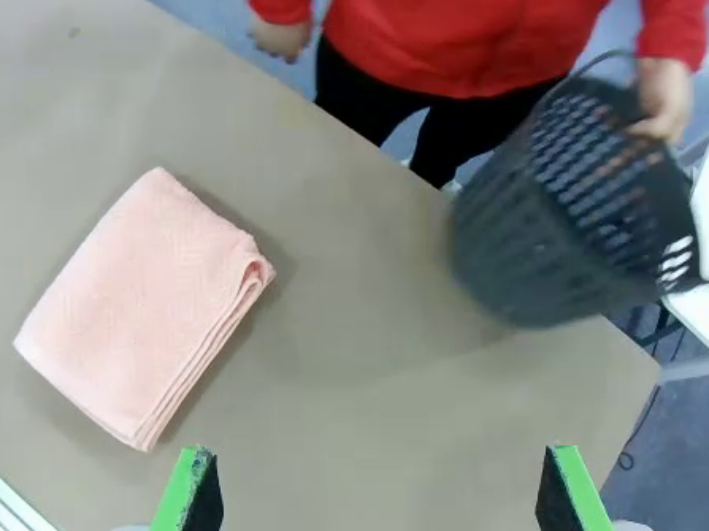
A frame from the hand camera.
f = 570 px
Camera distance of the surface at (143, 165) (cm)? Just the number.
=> 67.7
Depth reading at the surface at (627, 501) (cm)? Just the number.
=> 153.4
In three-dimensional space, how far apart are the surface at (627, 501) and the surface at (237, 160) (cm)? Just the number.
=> 155.8
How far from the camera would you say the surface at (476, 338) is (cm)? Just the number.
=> 67.2
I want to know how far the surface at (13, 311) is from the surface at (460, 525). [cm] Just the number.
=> 59.3
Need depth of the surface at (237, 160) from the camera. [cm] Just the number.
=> 69.3
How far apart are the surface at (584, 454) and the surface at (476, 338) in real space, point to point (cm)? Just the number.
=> 20.6
